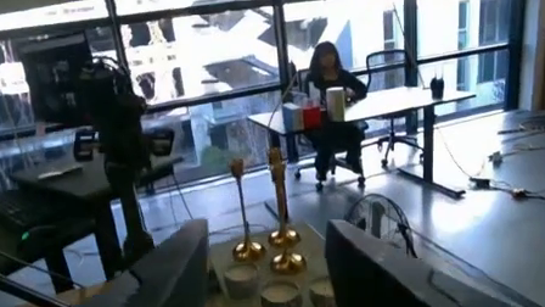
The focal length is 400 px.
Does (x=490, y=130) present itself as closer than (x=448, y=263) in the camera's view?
No

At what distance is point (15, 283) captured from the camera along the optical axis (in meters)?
0.754

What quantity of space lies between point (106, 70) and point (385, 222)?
1731 mm

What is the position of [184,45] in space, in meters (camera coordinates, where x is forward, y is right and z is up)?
(3.957, -0.899, 1.088)

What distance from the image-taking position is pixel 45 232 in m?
1.142

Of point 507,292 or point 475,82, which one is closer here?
point 507,292

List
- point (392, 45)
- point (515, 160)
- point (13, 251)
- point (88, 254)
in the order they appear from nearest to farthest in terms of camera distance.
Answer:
point (13, 251) < point (88, 254) < point (515, 160) < point (392, 45)

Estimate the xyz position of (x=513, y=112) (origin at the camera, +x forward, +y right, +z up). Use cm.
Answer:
(532.2, 306.0, 51.5)

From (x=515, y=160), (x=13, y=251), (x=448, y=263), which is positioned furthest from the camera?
(x=515, y=160)

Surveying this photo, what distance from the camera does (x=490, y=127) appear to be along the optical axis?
4826mm

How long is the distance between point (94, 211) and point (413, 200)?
2.690m

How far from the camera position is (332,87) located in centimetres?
303.7

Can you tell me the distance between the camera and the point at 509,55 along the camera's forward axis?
5225 millimetres

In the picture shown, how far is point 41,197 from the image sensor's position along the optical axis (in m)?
1.402

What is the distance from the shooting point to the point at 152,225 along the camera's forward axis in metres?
3.336

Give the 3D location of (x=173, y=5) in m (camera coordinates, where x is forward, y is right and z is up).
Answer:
(3.854, -0.985, 1.458)

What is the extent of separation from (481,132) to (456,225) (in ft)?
7.573

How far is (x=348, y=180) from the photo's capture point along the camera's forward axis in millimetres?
3841

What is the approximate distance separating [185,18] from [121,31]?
64.2 centimetres

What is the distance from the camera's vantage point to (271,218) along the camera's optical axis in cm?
324.8

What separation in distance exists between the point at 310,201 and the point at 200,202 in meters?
1.052

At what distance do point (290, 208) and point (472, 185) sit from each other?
1.522 meters

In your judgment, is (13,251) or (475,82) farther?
(475,82)
